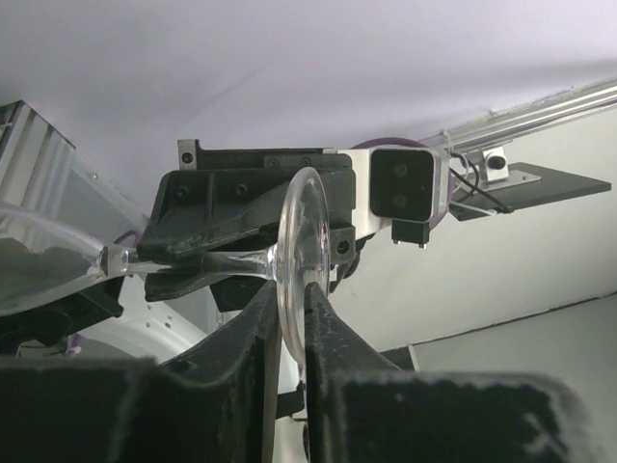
Distance of the surface at (x=167, y=190) from the lens? Answer in a sentence.
The distance between the lens and the surface at (x=167, y=190) is 0.7 feet.

Can you measure the surface at (x=591, y=300) to the surface at (x=404, y=342)? Answer in a sentence.
Measured point to point, the surface at (x=591, y=300) and the surface at (x=404, y=342) are 3.4 feet apart.

farther from camera: the surface at (x=278, y=116) or the surface at (x=591, y=300)? Answer in a sentence.
Of the pair the surface at (x=278, y=116) and the surface at (x=591, y=300), the one farther out is the surface at (x=591, y=300).

What's the camera's distance to the surface at (x=498, y=347)? Answer in a sentence.
Seen from the camera, the surface at (x=498, y=347) lies at a depth of 7.4 feet.

Of the surface at (x=492, y=171) and the surface at (x=404, y=342), which has the smaller depth? Answer in a sentence.
In this photo, of the surface at (x=492, y=171) and the surface at (x=404, y=342), the one closer to the camera is the surface at (x=492, y=171).

camera to the surface at (x=481, y=260) distance pls
Answer in a sentence.
From the viewpoint of this photo, the surface at (x=481, y=260) is 5.1 feet away.

How far off is the surface at (x=481, y=260) from the surface at (x=167, y=190)? Answer in a sentence.
In the real scene, the surface at (x=167, y=190) and the surface at (x=481, y=260) are separated by 5.0 feet, point to point.

